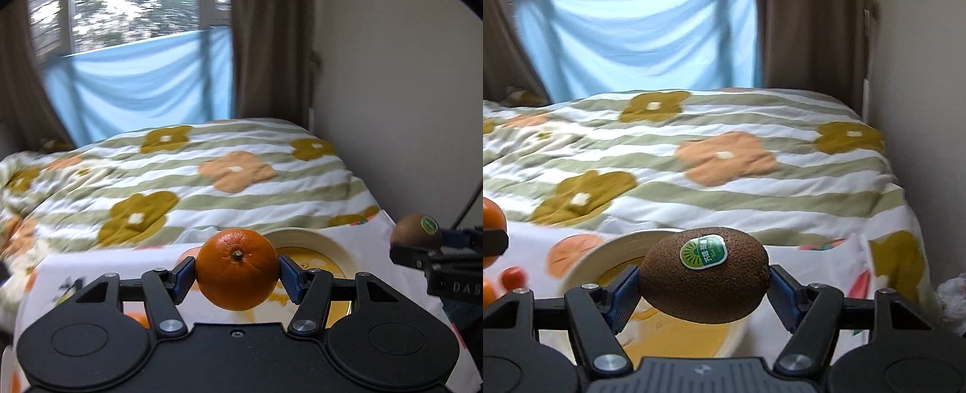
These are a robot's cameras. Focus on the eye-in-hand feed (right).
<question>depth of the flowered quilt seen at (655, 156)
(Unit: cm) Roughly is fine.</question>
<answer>Approximately 90 cm.</answer>
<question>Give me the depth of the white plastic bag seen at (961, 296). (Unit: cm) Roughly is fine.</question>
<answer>Looks like 56 cm.</answer>
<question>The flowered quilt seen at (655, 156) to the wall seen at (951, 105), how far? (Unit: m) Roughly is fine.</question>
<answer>About 0.87 m, straight-line.</answer>
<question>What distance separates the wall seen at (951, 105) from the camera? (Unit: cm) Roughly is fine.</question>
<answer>Somewhere near 67 cm.</answer>
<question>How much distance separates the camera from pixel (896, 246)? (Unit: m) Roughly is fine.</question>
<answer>About 0.56 m.</answer>
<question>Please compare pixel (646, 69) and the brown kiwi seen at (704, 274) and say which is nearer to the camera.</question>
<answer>The brown kiwi seen at (704, 274), I think.</answer>
